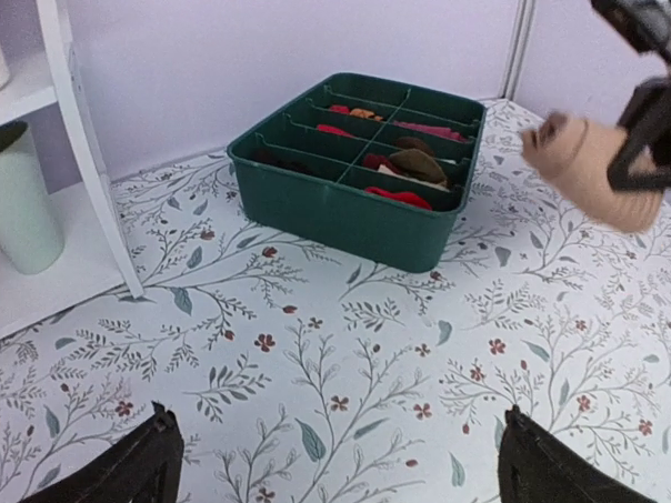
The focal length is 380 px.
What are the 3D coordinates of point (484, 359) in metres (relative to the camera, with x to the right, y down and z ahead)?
(0.125, 0.091, 0.293)

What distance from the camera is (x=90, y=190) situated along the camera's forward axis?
0.235 m

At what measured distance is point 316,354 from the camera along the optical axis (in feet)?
0.965

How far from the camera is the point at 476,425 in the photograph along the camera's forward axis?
0.251 metres

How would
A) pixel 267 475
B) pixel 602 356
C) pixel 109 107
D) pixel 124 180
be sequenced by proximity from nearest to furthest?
pixel 267 475
pixel 602 356
pixel 109 107
pixel 124 180

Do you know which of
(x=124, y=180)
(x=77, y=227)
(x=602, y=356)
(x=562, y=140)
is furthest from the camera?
(x=124, y=180)

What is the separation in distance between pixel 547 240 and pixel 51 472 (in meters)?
0.546

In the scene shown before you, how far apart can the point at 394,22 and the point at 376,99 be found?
0.526 ft

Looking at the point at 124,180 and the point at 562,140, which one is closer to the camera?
the point at 562,140

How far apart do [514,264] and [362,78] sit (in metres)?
0.357

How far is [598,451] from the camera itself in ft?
0.738

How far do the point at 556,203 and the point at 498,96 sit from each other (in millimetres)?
474

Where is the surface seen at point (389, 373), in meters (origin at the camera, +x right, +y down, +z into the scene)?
(0.042, 0.096, 0.284)

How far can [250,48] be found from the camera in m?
0.476

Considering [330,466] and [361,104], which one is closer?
[330,466]

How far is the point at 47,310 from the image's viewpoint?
10.50 inches

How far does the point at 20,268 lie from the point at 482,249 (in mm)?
477

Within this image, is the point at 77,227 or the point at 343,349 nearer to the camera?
the point at 343,349

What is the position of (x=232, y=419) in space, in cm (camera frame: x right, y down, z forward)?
(-7.5, 12.2, 25.0)

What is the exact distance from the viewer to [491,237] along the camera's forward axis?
0.406m

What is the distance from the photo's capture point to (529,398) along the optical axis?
26.5 centimetres

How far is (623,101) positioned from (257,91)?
702mm

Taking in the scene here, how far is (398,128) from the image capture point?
0.444 metres
